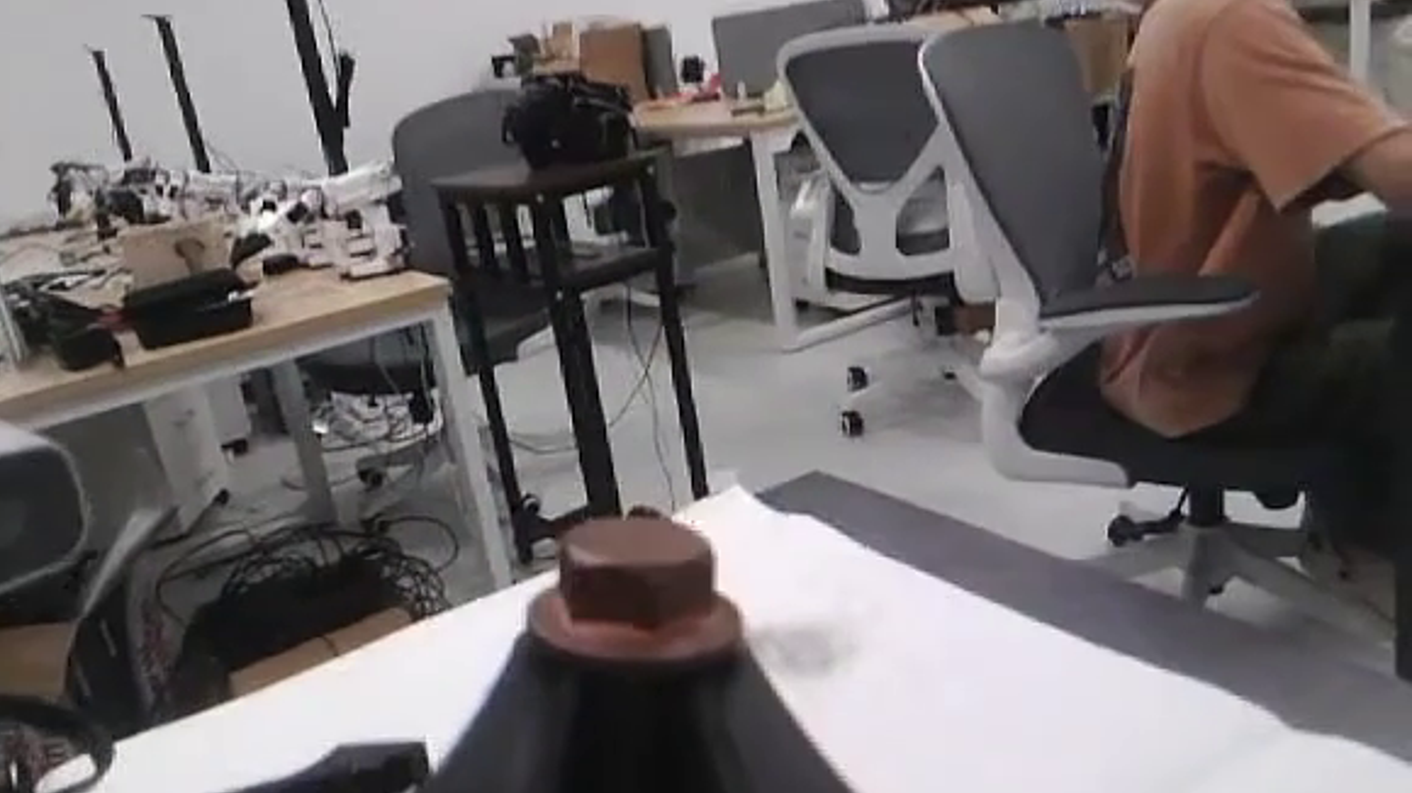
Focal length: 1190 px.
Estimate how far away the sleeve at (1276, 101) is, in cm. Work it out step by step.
Real size ≈ 22.3 cm
Endpoints: (1210, 35), (1341, 166)
Apparent size = √((1341 − 1210)² + (166 − 35)²) = 185 px
Distance from the camera = focal length × real size ÷ apparent size = 1190 × 22.3 ÷ 185 = 143.4 cm
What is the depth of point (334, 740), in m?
0.653
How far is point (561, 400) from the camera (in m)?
3.553
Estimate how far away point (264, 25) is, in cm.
465.9
